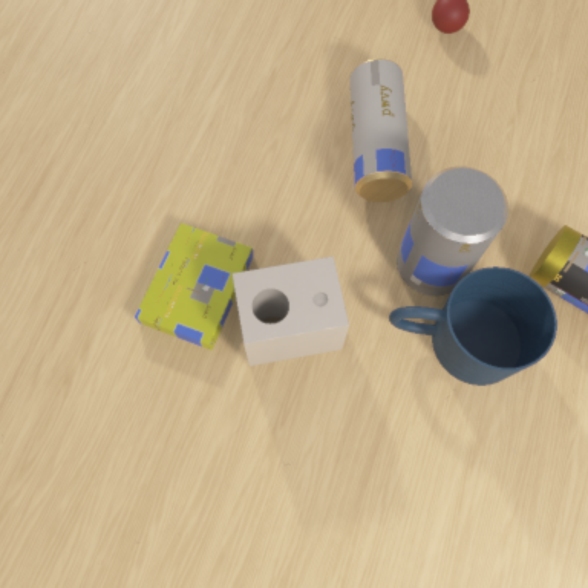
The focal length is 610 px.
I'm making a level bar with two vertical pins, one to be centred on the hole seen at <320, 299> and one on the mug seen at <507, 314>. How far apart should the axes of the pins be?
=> 14.4 cm.
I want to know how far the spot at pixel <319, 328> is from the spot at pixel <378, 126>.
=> 21.1 cm.
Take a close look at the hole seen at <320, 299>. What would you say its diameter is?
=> 1.2 cm.
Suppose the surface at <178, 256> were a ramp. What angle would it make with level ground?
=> 0°.
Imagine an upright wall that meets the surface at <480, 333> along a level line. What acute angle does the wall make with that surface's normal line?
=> 0°.
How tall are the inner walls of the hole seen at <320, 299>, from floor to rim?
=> 0.3 cm.
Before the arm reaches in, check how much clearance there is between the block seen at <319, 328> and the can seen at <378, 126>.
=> 9.2 cm.
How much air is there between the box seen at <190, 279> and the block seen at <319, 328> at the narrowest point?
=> 0.5 cm.
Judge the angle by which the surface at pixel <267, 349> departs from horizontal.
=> 90°.
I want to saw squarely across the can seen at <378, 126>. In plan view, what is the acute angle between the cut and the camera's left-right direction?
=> 2°.
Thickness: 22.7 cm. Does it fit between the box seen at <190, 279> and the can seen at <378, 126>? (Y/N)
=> N.
